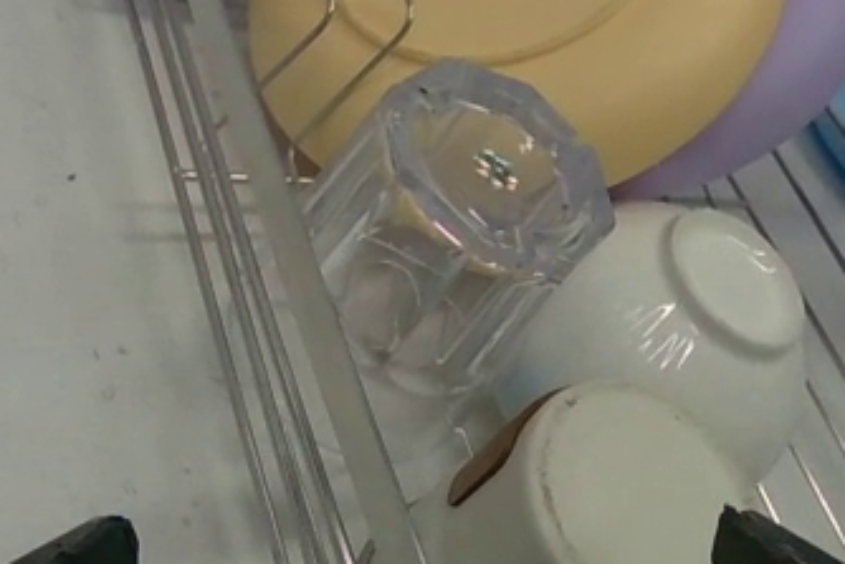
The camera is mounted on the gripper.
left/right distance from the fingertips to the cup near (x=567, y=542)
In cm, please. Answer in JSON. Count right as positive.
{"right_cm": 2.4}
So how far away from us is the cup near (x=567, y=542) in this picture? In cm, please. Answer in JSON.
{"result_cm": 19.8}
